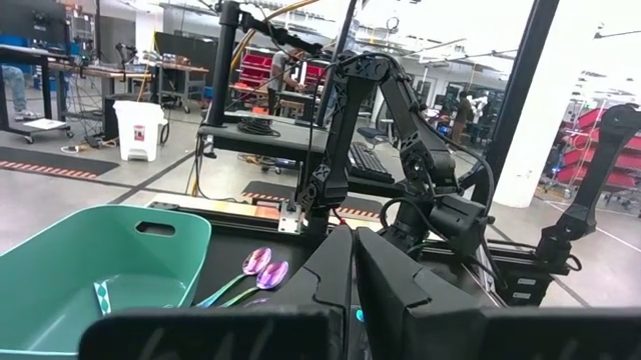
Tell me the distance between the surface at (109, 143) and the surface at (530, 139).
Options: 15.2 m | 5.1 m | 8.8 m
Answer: 5.1 m
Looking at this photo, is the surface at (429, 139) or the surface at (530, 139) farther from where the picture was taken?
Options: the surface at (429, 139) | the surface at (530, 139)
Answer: the surface at (530, 139)
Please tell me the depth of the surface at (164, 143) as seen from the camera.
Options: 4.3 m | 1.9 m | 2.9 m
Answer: 4.3 m
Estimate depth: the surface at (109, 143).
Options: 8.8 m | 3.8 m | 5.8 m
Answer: 3.8 m
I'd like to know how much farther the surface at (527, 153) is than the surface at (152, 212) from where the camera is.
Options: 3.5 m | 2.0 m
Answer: 3.5 m
